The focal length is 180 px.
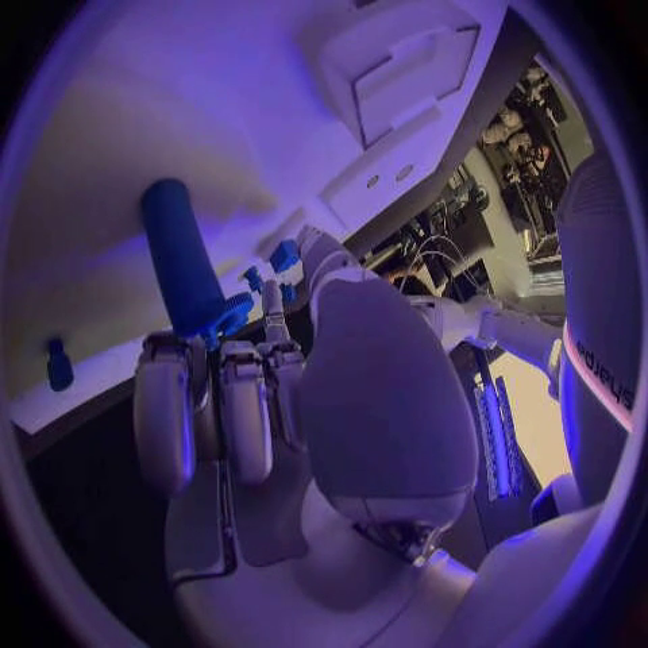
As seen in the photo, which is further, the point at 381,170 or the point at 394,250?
the point at 394,250

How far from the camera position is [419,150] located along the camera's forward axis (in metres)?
0.123

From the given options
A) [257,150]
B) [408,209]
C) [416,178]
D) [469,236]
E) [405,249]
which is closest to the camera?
[257,150]

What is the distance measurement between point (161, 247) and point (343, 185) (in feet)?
0.405

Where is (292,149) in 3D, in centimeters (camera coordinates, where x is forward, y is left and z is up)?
(7.5, 1.4, 7.1)

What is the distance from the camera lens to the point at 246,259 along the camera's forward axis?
0.140 metres

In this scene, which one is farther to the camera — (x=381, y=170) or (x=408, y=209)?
(x=408, y=209)

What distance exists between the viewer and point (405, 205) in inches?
12.56

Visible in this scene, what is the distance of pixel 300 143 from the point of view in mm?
74

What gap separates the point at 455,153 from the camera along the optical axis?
195 mm

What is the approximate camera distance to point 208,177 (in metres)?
0.058

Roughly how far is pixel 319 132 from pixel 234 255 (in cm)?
8.9

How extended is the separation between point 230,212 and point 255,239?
0.133ft

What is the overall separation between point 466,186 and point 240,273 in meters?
1.497

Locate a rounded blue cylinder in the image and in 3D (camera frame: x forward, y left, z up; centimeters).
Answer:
(184, 257), at (3.9, 3.6, 1.4)

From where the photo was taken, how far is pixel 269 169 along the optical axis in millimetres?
78

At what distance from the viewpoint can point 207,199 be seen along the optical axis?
67mm

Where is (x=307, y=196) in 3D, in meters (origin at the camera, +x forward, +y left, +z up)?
(0.120, 0.009, 0.075)
